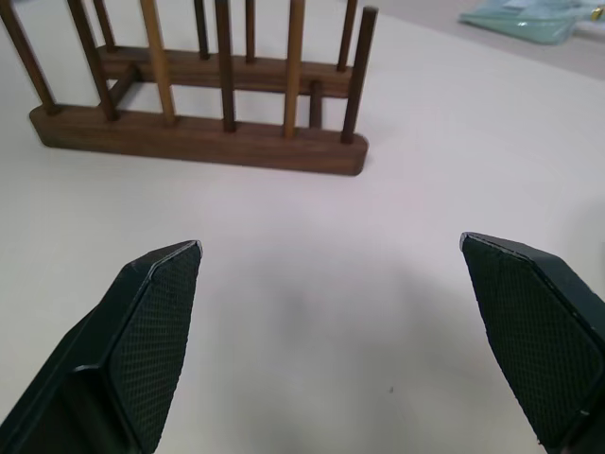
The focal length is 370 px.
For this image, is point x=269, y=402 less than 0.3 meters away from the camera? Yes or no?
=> Yes
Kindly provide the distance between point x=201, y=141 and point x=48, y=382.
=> About 0.189 meters
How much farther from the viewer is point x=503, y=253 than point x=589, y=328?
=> About 0.023 meters
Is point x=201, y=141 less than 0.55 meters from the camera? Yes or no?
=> Yes
